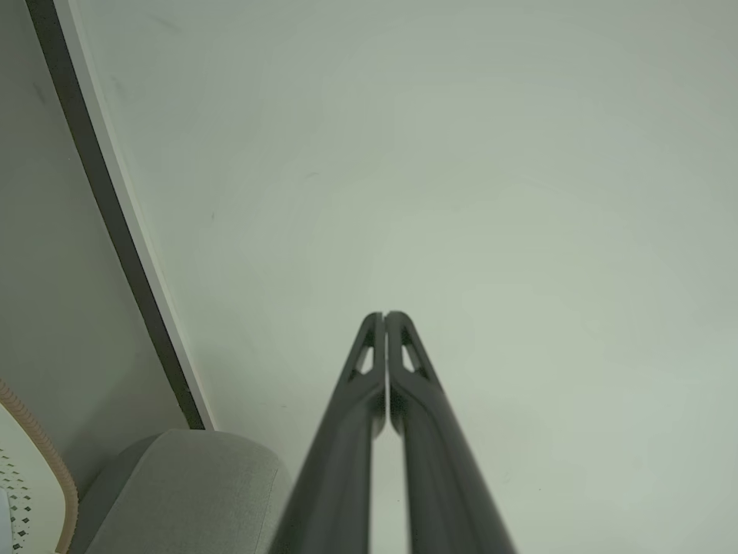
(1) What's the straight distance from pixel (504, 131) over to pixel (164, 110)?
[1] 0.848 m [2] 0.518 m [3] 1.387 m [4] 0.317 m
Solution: 2
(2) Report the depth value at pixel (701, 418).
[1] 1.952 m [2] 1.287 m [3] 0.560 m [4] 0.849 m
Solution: 4
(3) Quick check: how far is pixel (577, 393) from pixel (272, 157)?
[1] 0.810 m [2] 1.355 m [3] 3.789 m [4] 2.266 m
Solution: 1
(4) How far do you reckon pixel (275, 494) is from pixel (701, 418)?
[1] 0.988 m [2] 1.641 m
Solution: 1
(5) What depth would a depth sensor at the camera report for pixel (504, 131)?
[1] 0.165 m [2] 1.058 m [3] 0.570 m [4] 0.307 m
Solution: 3
